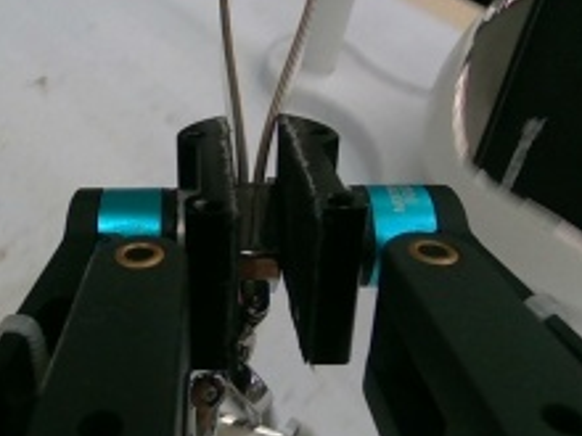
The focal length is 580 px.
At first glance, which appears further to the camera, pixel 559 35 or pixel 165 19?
pixel 165 19

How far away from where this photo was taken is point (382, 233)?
0.090 metres

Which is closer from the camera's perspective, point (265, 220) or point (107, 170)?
point (265, 220)

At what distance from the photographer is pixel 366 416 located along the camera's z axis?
0.714ft

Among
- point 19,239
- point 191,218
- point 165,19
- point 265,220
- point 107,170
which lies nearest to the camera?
point 191,218

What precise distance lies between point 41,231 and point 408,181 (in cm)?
16.8

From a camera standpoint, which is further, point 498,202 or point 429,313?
point 498,202

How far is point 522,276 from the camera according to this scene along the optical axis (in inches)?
9.07

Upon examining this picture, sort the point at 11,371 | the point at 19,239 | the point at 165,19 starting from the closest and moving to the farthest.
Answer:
the point at 11,371, the point at 19,239, the point at 165,19

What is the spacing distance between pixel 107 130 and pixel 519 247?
193 millimetres

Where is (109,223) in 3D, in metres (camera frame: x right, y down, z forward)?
(-0.029, 0.001, 0.088)

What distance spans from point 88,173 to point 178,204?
0.188 meters

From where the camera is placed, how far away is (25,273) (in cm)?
22.2

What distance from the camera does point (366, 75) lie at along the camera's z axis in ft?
1.073

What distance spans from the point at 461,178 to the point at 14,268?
17.7 centimetres

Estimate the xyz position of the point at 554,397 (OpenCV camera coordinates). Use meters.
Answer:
(0.023, 0.016, 0.056)

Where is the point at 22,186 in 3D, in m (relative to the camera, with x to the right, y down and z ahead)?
(-0.123, -0.014, 0.249)

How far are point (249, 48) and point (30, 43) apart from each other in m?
0.130

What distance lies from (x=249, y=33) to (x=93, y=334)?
32.5cm

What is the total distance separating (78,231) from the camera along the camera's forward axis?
87mm

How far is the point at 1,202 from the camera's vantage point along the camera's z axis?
9.50 inches

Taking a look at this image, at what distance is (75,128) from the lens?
0.914 ft

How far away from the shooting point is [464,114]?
0.218 m
